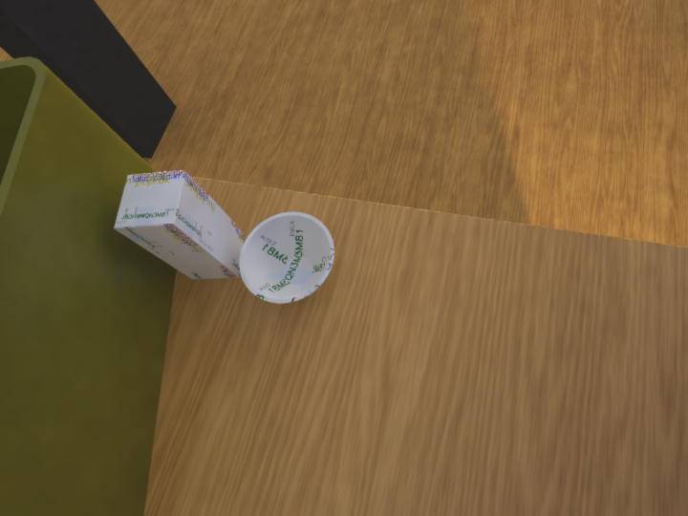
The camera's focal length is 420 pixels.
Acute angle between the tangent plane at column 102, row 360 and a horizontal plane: 90 deg
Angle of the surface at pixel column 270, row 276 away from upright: 38 deg
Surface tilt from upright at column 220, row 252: 0 deg
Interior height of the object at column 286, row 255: 0.04 m
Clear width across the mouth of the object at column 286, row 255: 0.08 m
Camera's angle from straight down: 25 deg
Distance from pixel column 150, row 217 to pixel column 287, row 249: 0.13 m
